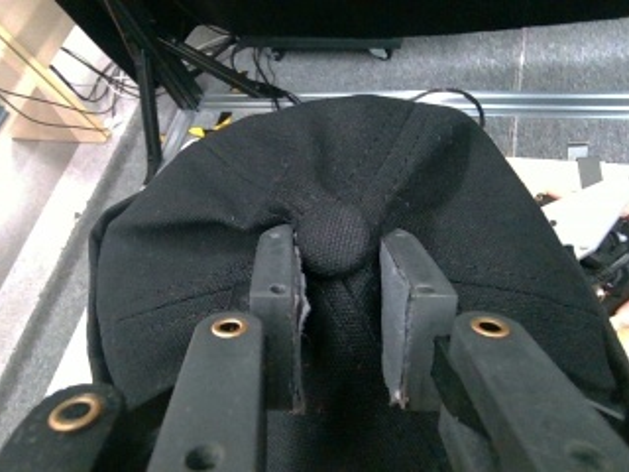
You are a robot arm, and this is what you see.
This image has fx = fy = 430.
Question: I'd like the distance from the camera to the top button near 339,236. I need it in centimeters. A rough figure will do. Don't use digits.
Answer: Eleven centimetres

Question: I'd like the distance from the camera to the spot at 555,122. I need it in centimeters. A rough figure will do. Don't use digits.
Answer: One hundred nineteen centimetres

Question: I'd like the distance from the camera to the spot at 405,130. I need it in centimeters. A rough figure will do. Don't use digits.
Answer: Fourteen centimetres

Question: I'd like the distance from the camera to the spot at 321,89. I need it in centimeters. A rough figure will do. Don't use digits.
Answer: One hundred forty-five centimetres

